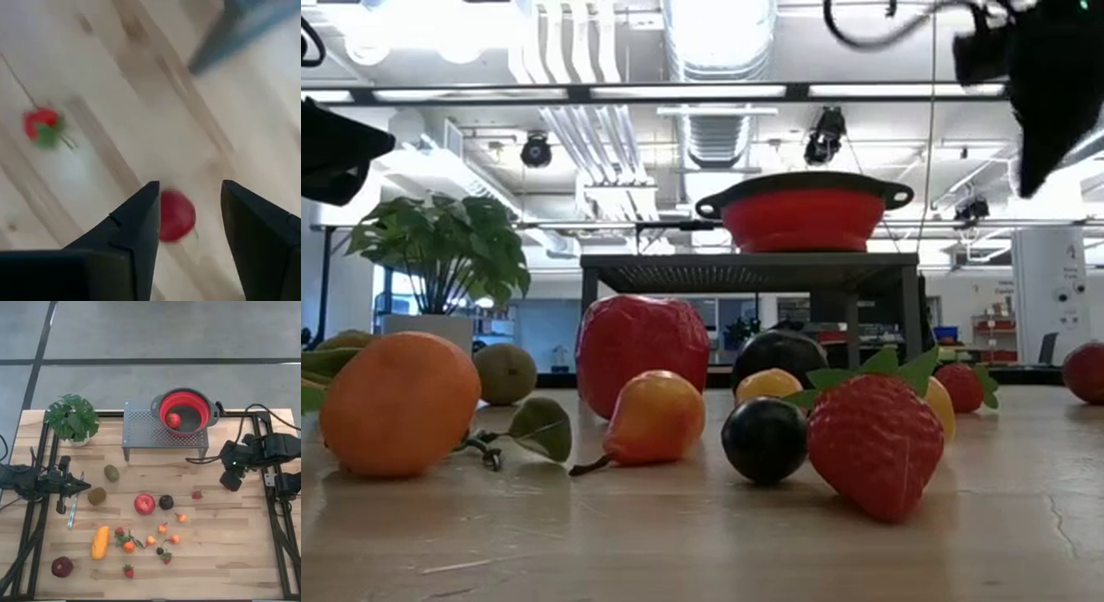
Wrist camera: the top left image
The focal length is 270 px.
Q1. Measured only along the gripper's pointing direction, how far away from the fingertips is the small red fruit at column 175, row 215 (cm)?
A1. About 10.1 cm

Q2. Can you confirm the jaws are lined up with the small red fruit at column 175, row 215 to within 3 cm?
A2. Nope

